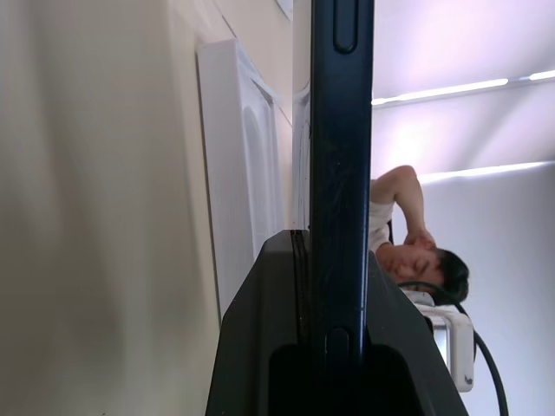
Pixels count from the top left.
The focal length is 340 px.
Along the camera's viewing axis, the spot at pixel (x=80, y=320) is 10 centimetres out.
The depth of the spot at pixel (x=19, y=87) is 9 centimetres.
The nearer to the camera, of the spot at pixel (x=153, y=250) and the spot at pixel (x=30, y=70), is the spot at pixel (x=30, y=70).
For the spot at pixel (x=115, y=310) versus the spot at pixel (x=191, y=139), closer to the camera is the spot at pixel (x=115, y=310).
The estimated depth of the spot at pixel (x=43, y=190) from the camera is 9 centimetres.
